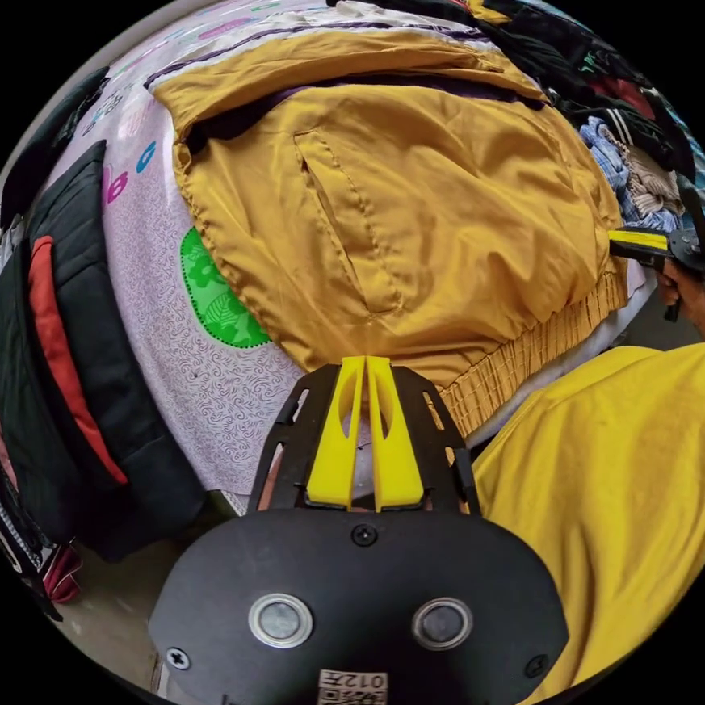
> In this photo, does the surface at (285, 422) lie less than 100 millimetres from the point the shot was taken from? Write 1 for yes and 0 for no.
1
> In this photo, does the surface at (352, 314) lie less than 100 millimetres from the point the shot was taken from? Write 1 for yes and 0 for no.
0
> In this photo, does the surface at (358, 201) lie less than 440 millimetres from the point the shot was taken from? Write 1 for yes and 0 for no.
1
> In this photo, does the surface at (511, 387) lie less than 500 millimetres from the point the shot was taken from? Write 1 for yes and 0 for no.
1
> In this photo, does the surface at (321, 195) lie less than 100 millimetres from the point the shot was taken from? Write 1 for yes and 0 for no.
0
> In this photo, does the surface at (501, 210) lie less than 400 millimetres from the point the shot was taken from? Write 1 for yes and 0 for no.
1
